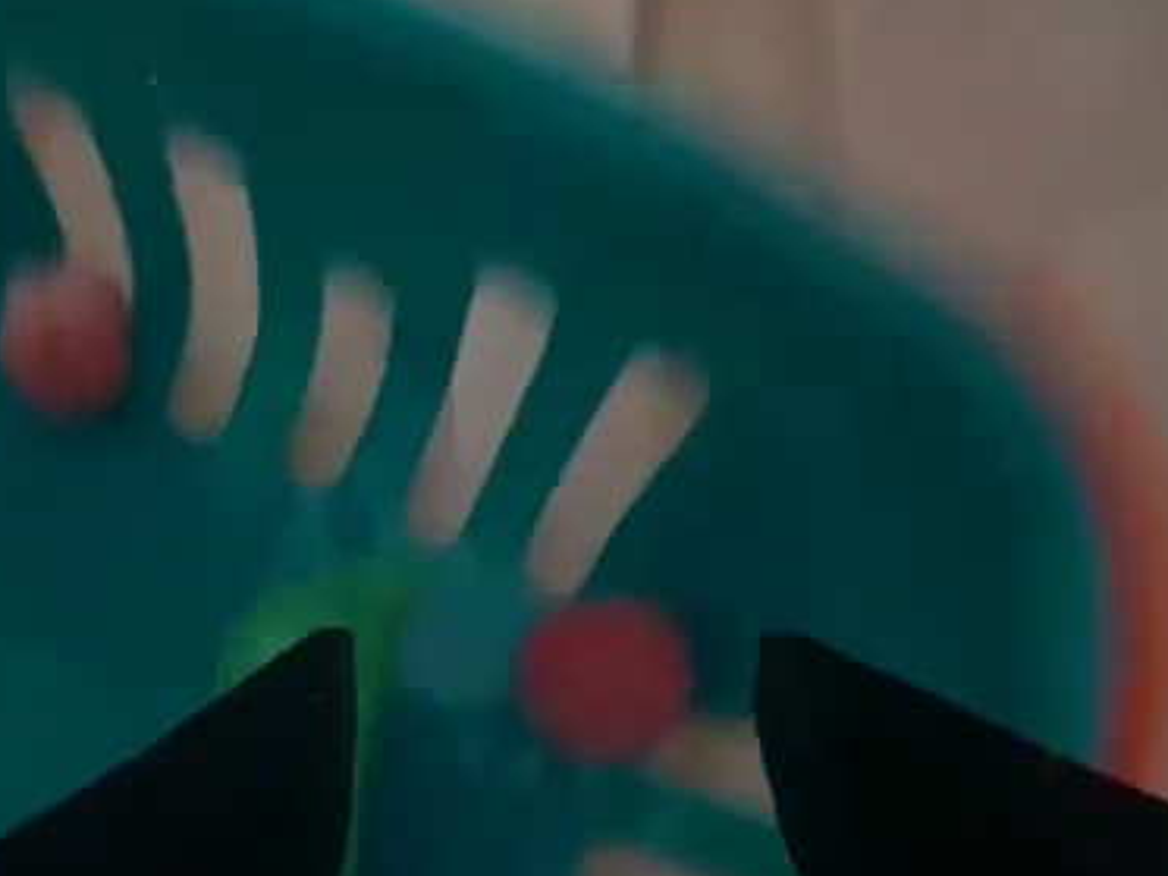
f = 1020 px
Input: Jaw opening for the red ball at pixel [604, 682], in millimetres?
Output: 33
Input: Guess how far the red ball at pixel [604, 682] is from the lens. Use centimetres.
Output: 19.6
